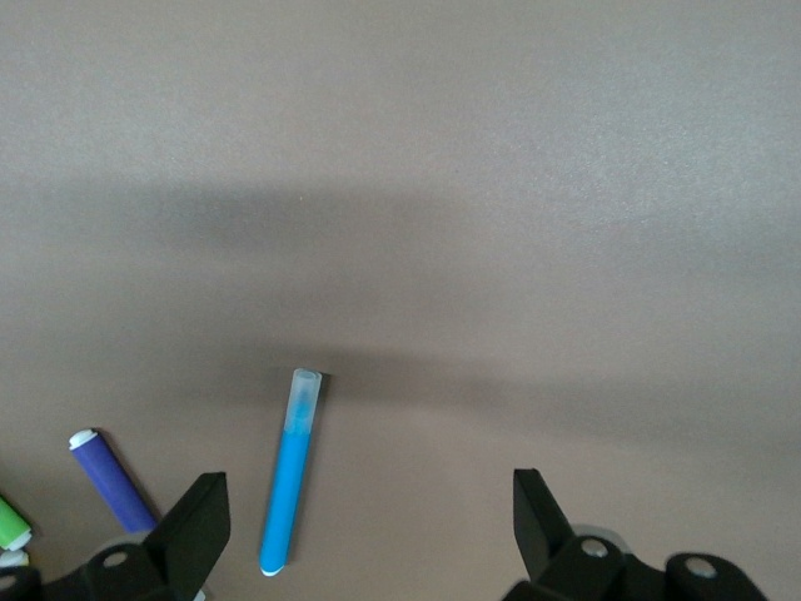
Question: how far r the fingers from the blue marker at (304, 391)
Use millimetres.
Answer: The blue marker at (304, 391) is 107 mm away.

